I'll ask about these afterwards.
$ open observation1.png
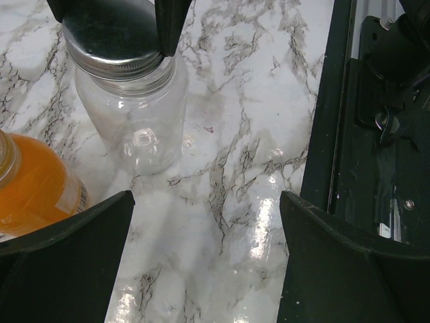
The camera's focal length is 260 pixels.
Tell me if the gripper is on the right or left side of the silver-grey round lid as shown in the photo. right
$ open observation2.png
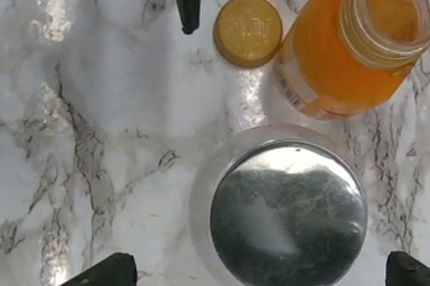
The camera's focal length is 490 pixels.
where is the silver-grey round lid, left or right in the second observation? right
